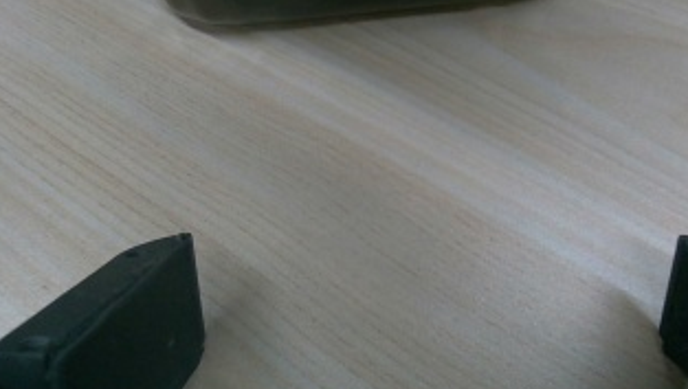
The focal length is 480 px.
Q1. Say the depth of pixel (x=365, y=18).
(A) 310mm
(B) 146mm
(C) 661mm
(D) 69mm
A1. B

Q2. distance from camera to pixel (x=146, y=80)?
(A) 231mm
(B) 140mm
A2. B

Q3. Compute the depth of pixel (x=607, y=137) in camera coordinates.
(A) 119mm
(B) 395mm
(C) 265mm
(D) 177mm
A3. A

Q4. Tell me the distance between the camera and pixel (x=104, y=106).
(A) 277mm
(B) 565mm
(C) 67mm
(D) 136mm
A4. D

Q5. Give the depth of pixel (x=667, y=225) relative to the camera.
(A) 153mm
(B) 105mm
A5. B

